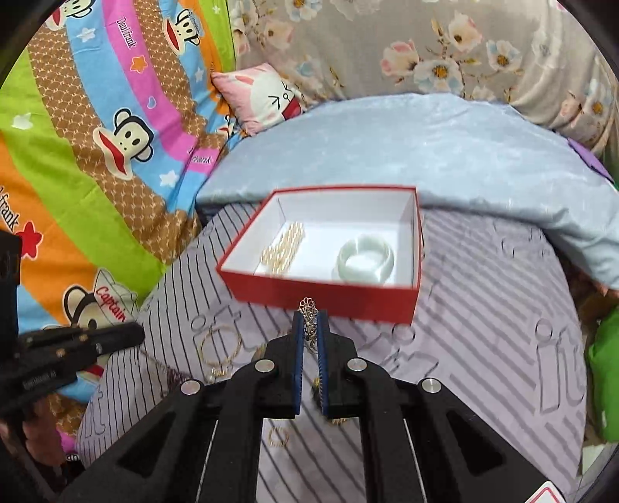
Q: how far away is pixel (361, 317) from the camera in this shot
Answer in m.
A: Depth: 0.248 m.
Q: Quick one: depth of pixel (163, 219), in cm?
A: About 52.8 cm.
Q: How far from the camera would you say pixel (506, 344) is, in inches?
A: It's about 6.8 in away.
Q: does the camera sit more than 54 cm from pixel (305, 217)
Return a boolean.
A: false
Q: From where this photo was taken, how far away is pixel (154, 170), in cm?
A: It's about 52.2 cm away.
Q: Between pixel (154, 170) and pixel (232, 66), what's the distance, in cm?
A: I get 67.2 cm.
